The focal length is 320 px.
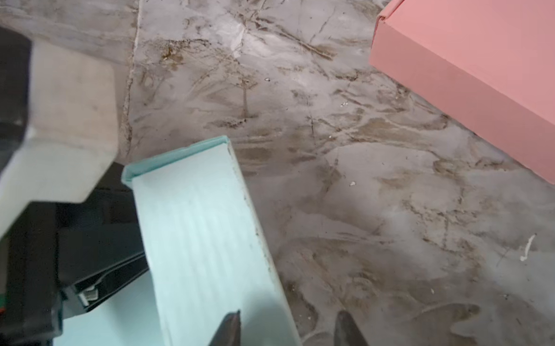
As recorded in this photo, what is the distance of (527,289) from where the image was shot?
18.7cm

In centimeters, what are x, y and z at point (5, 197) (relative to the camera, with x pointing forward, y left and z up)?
(8.2, 6.7, -0.5)

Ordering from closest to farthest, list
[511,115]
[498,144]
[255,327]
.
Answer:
[255,327] < [511,115] < [498,144]

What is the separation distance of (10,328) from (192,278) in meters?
0.060

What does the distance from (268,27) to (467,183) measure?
19.3 centimetres

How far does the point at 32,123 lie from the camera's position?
7.1 cm

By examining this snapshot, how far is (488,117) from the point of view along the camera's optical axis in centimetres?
20.1

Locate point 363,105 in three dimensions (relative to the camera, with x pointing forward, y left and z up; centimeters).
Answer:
(23.6, -6.5, 4.8)

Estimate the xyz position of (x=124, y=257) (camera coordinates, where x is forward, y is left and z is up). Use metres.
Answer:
(0.139, 0.064, -0.033)

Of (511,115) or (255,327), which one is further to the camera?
(511,115)

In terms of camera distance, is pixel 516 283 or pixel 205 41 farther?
pixel 205 41

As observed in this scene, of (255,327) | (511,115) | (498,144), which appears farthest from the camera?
(498,144)

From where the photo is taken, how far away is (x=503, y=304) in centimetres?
18.7

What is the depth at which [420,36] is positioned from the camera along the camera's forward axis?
0.201 metres

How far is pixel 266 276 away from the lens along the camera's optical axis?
0.370ft

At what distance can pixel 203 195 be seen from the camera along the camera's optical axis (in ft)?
0.410

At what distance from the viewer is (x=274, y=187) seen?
0.223 metres

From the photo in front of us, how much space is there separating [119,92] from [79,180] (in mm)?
203

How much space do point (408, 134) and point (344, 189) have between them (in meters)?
0.062

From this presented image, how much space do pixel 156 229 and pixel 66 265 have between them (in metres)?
0.036

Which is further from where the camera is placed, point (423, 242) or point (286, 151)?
point (286, 151)

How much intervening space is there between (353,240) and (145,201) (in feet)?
0.430

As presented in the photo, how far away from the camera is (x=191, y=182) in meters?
0.127
